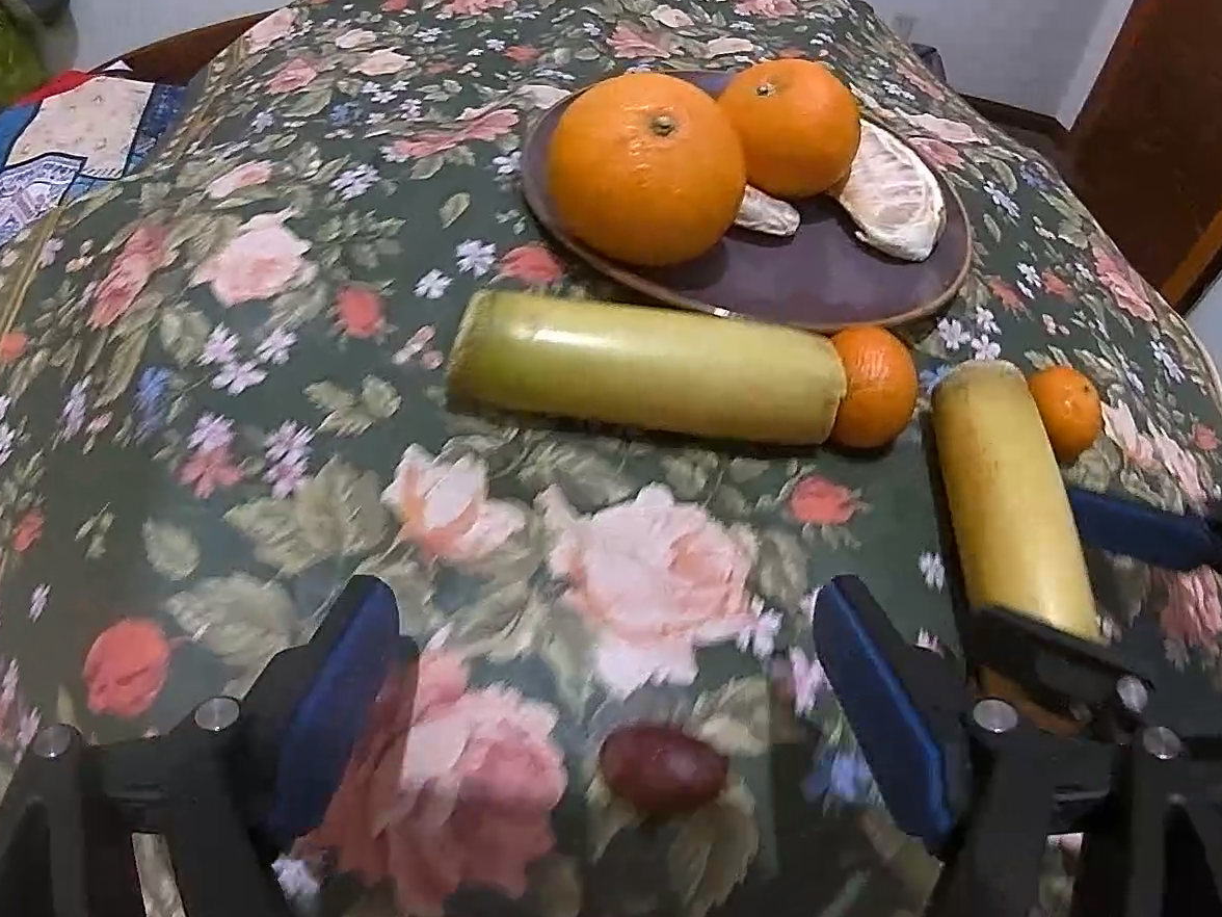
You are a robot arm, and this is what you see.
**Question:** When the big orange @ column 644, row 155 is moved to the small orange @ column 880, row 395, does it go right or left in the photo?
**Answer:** Right.

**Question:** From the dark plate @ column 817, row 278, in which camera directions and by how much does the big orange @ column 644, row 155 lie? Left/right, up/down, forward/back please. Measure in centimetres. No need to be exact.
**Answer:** 7 centimeters to the left, 3 centimeters up, 5 centimeters back.

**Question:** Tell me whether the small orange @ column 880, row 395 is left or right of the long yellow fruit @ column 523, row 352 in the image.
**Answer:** Right.

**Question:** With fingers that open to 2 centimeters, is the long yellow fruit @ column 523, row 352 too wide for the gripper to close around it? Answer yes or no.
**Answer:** Yes.

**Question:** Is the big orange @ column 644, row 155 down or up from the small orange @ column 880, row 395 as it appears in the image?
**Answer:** Up.

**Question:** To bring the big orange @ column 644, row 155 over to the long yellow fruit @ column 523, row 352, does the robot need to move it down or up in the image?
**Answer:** Down.

